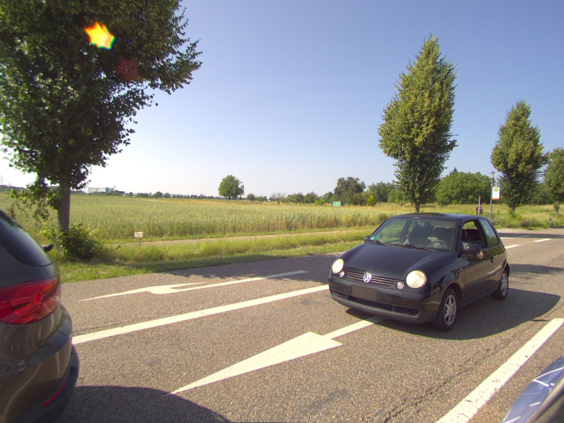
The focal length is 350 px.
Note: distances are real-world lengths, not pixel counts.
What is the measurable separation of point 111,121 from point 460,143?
20330 mm

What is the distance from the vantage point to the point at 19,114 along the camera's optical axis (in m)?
7.58

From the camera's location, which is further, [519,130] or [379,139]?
[519,130]

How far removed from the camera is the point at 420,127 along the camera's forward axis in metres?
20.0

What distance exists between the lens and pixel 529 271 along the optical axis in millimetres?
8820

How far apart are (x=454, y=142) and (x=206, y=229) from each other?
51.1 ft

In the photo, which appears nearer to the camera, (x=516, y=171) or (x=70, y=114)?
(x=70, y=114)

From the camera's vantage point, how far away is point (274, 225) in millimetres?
20903

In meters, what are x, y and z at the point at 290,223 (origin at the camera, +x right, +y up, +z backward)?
(0.53, -0.74, -21.78)

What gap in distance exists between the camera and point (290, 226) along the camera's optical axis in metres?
21.7

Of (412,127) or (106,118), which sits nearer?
(106,118)

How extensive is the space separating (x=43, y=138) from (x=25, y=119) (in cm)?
73

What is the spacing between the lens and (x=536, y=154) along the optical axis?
3342 centimetres

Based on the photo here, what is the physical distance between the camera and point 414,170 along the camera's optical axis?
20.7 metres

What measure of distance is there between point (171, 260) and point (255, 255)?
8.23 feet

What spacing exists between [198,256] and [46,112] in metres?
5.53

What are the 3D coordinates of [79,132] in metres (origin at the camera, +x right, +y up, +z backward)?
(-4.64, 1.74, -7.75)

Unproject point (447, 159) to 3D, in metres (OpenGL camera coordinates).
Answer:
(9.81, 2.94, -21.33)

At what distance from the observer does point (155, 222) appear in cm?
1604

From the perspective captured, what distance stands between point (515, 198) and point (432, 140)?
69.2ft

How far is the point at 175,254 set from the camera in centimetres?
1057

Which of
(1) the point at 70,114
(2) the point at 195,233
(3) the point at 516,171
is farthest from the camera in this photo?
(3) the point at 516,171

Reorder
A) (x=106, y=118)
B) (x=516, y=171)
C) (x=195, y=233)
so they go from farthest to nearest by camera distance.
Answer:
(x=516, y=171), (x=195, y=233), (x=106, y=118)
